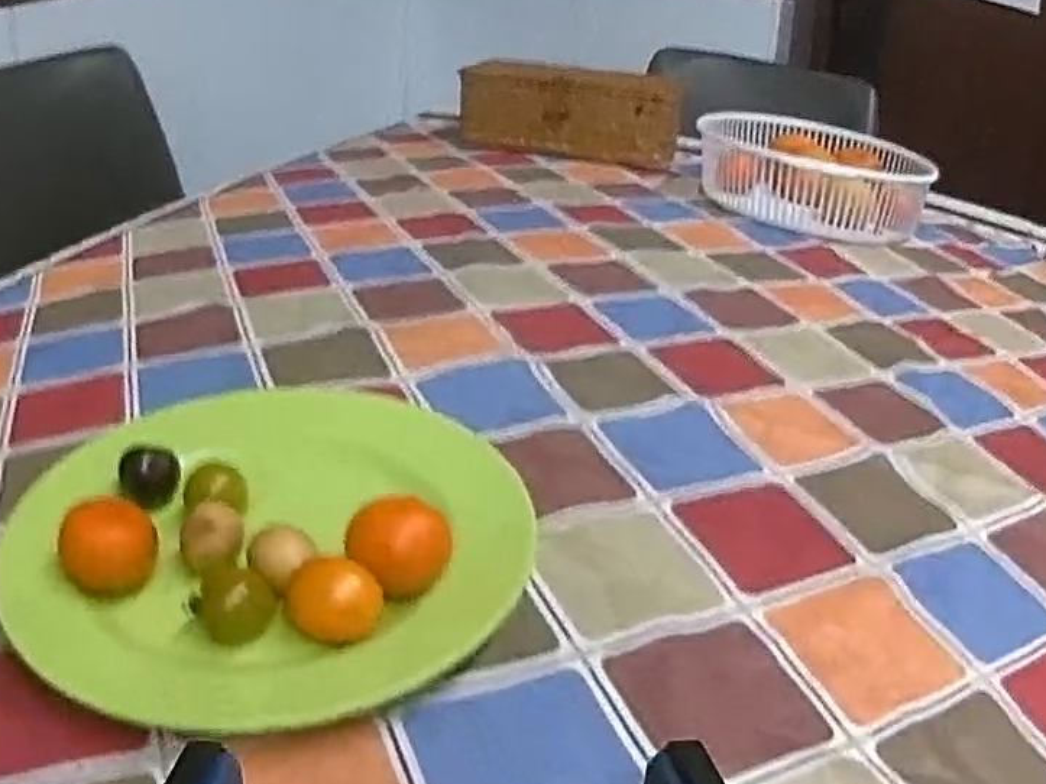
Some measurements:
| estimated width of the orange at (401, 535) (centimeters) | 3.8 |
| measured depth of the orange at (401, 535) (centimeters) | 32.0 |
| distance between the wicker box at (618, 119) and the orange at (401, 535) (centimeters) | 78.0 |
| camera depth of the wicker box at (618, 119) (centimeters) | 91.8 |
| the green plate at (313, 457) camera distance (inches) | 16.2 |
